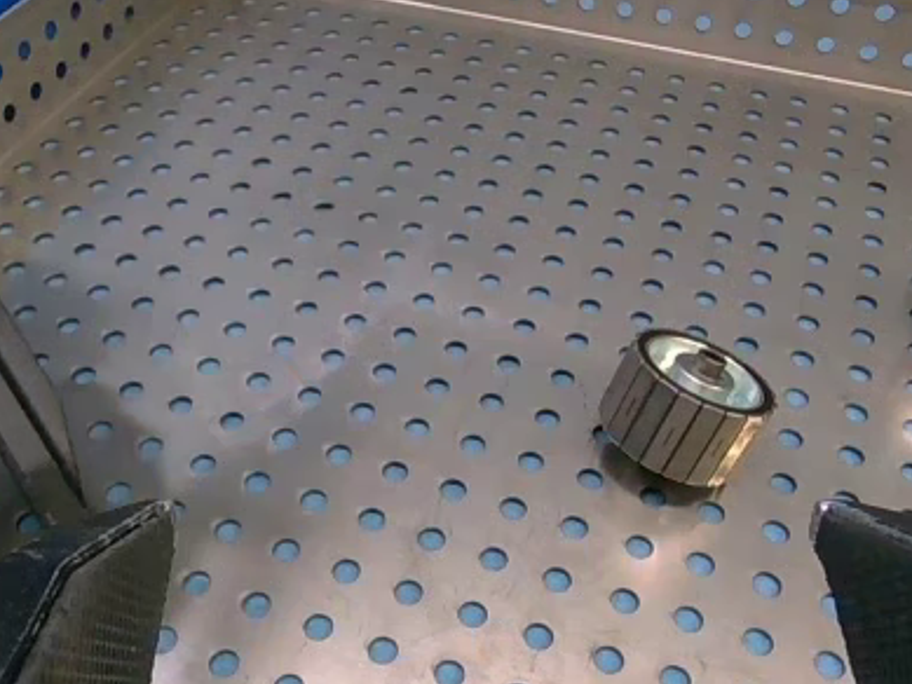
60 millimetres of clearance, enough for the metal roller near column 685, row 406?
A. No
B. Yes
B
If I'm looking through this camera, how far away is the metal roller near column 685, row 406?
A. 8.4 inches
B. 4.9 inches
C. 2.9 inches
A
